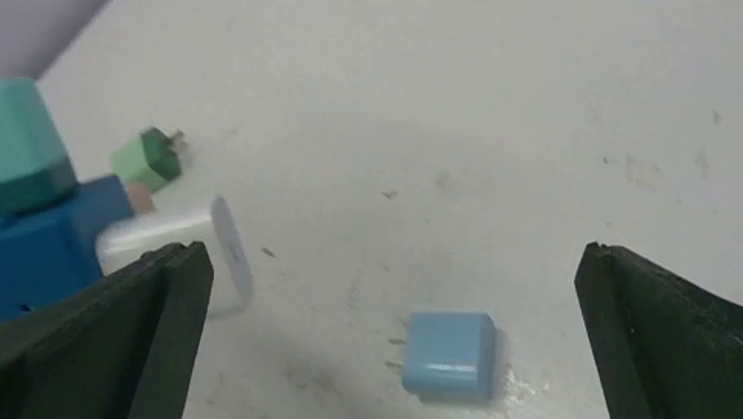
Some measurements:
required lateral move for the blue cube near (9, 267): Left.
